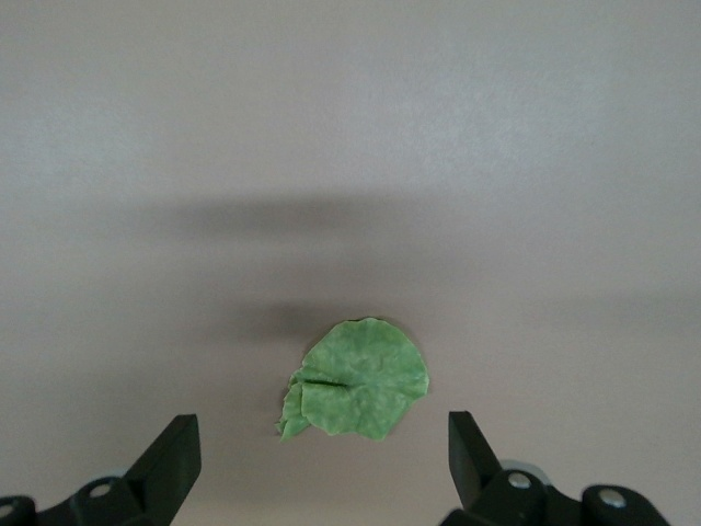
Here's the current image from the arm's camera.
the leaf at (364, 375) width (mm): 112
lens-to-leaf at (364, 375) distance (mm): 370
